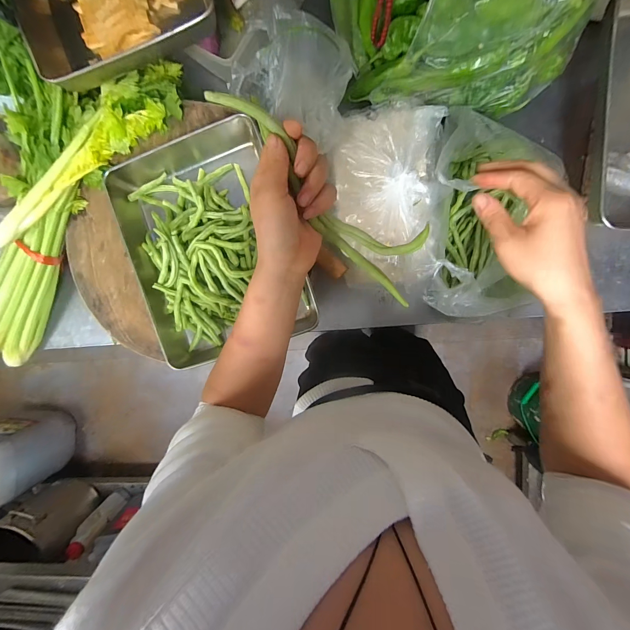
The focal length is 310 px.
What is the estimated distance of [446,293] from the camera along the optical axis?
0.462m

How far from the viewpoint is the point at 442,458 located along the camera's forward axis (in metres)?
0.274

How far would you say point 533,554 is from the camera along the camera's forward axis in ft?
0.670

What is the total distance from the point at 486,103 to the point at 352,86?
22.4 centimetres

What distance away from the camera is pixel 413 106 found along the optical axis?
500 millimetres

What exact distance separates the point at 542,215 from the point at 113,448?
173.0 cm

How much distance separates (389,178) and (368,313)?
10.03 inches

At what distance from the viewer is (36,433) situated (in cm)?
126.7

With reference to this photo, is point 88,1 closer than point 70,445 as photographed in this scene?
Yes

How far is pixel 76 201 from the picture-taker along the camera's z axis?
1.843 ft

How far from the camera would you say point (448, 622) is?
0.173m

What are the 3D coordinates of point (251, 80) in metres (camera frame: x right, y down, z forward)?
(-0.120, -0.440, 0.586)

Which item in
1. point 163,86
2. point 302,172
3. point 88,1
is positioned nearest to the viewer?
point 302,172

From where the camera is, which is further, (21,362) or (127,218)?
(21,362)

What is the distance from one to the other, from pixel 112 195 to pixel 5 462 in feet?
4.062

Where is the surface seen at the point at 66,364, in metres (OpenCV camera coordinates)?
(-1.111, 0.221, 1.395)

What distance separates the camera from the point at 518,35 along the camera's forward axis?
0.414 m

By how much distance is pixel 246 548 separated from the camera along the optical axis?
193 mm

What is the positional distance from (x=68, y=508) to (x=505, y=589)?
5.005 ft

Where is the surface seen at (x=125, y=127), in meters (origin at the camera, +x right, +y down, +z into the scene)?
(-0.316, -0.313, 0.522)

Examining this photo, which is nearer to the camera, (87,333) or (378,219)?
(378,219)

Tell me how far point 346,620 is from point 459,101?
0.663m

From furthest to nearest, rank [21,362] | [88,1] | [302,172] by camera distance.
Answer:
[21,362] > [88,1] > [302,172]
